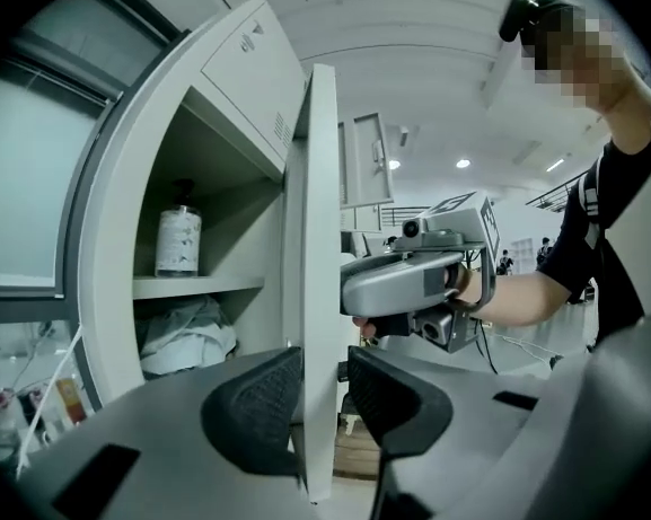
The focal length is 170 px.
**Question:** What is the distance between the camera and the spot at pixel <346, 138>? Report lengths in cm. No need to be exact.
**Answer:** 62

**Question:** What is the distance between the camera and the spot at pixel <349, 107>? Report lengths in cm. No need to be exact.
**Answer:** 324

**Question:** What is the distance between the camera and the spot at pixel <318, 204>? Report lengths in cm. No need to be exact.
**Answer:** 11

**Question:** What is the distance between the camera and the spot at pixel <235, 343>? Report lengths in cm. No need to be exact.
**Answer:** 35

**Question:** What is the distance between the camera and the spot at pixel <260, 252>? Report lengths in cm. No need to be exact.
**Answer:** 38

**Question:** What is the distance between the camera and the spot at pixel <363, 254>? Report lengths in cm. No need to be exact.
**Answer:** 183

